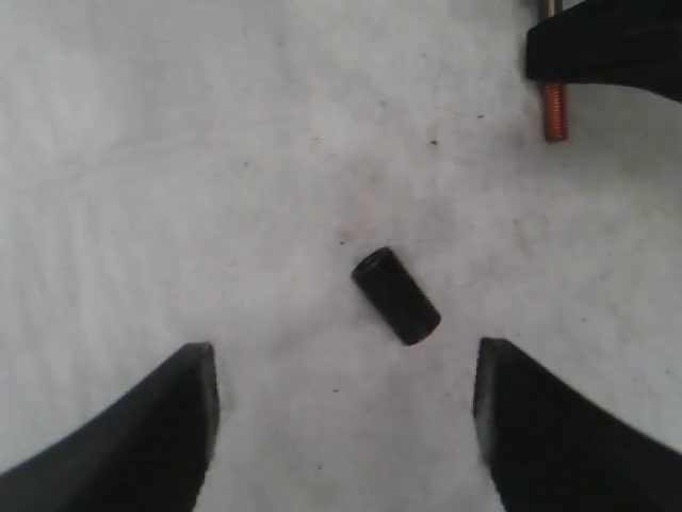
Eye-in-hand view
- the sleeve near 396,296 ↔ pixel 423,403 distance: 4.4 centimeters
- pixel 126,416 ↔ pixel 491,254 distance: 16.1 centimeters
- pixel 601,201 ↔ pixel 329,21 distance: 13.9 centimeters
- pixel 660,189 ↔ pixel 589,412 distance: 19.5 centimeters
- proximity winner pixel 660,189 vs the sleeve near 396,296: the sleeve near 396,296
